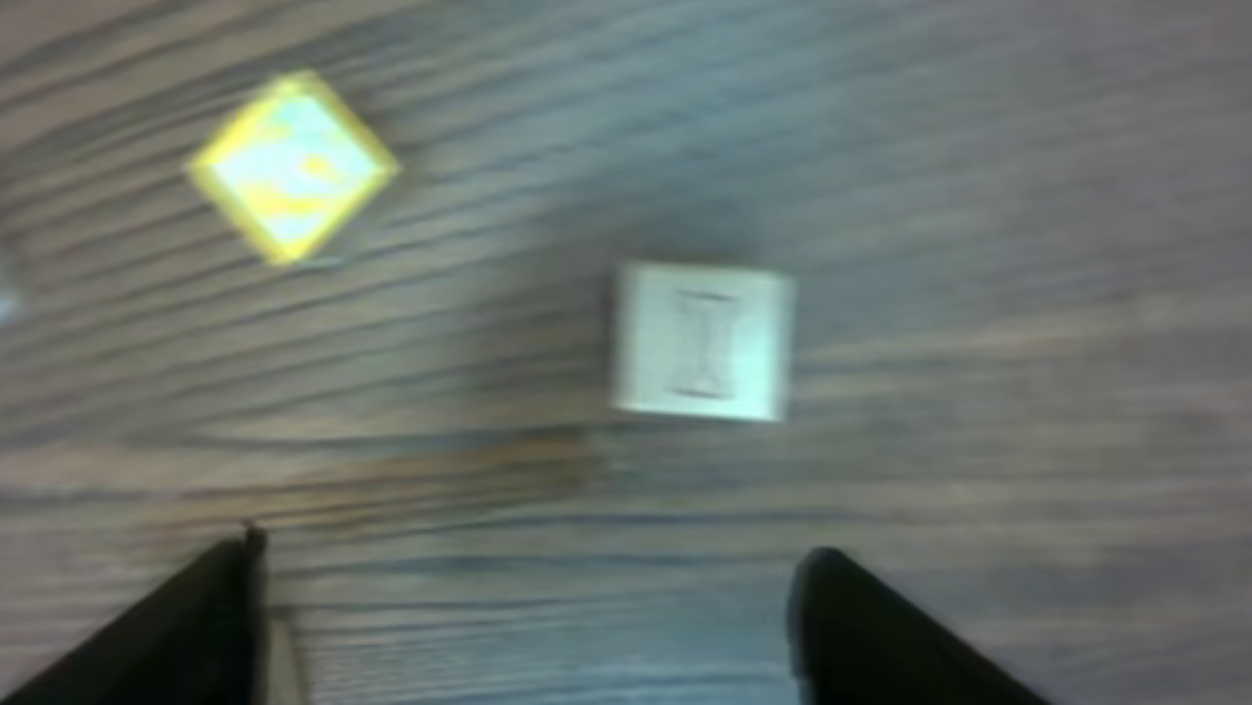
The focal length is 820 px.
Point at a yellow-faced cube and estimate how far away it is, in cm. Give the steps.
Position in the image: (292, 169)
Endpoints: (233, 224), (350, 114)
Apparent size = √((350 − 233)² + (224 − 114)²) = 161 px
Physical size ≈ 3.3 cm
Depth = focal length × physical size / apparent size = 820 × 3.3 / 161 = 16.8 cm
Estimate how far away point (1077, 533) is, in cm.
18.1
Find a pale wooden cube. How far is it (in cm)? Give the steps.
Position in the image: (703, 314)
Endpoints: (698, 414), (709, 267)
Apparent size = √((709 − 698)² + (414 − 267)²) = 147 px
Physical size ≈ 2.9 cm
Depth = focal length × physical size / apparent size = 820 × 2.9 / 147 = 16.2 cm
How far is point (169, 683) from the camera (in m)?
0.074
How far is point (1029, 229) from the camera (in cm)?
18.0
